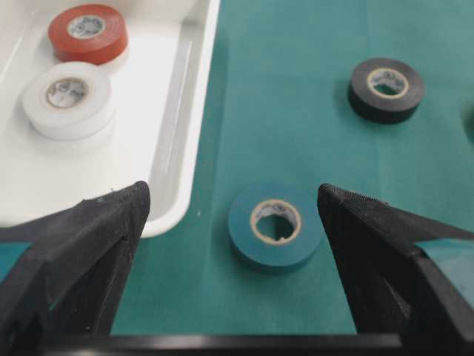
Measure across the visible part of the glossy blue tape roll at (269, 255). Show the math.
Actual size ≈ 7.1 cm
Opposite edges: (267, 184), (284, 272)
Size in the image = √((284 − 267)² + (272 − 184)²) = 90 px
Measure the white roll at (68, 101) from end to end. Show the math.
Actual size ≈ 7.4 cm
Opposite edges: (25, 110), (111, 93)
Size in the image = √((111 − 25)² + (110 − 93)²) = 88 px
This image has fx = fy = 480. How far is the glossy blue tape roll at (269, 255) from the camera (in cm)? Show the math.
Depth = focal length × actual size ÷ size in the image = 480 × 7.1 ÷ 90 = 37.9 cm
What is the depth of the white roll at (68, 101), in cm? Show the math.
Depth = focal length × actual size ÷ size in the image = 480 × 7.4 ÷ 88 = 40.4 cm
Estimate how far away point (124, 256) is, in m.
0.15
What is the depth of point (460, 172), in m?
0.41
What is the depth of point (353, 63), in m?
0.48
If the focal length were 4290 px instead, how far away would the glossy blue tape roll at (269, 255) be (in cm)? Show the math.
Depth = focal length × actual size ÷ size in the image = 4290 × 7.1 ÷ 90 = 338.4 cm
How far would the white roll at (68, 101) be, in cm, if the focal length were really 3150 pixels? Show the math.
Depth = focal length × actual size ÷ size in the image = 3150 × 7.4 ÷ 88 = 264.9 cm
